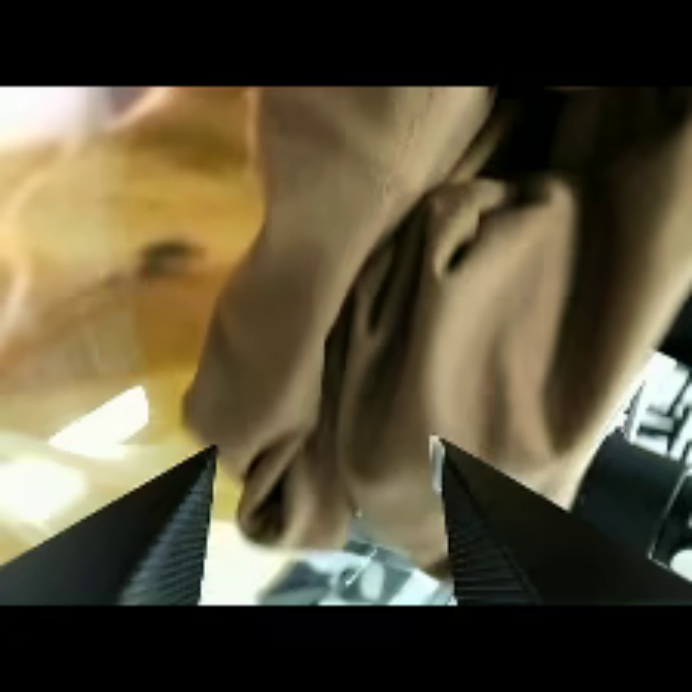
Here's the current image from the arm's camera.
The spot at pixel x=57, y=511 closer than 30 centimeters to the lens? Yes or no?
Yes.

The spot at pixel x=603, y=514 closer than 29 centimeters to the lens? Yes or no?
No.

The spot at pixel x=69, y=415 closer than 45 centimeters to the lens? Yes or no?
Yes.

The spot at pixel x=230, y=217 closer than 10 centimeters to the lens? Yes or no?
No.

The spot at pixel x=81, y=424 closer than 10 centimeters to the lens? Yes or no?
No.

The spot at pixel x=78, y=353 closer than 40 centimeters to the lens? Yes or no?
Yes.

